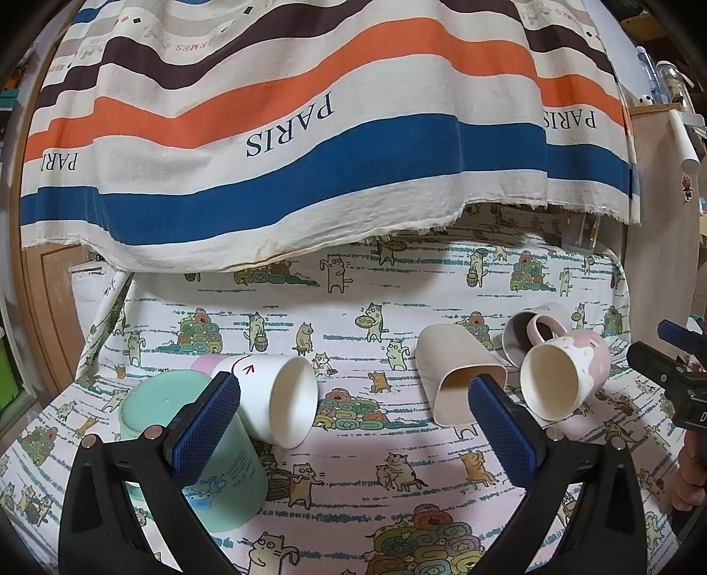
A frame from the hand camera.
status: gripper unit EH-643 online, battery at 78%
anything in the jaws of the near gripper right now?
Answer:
No, it's empty
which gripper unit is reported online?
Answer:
EH-643
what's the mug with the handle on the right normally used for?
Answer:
Drinking hot drinks
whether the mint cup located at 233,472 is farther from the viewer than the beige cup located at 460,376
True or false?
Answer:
False
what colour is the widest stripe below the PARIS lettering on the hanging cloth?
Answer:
That stripe is blue.
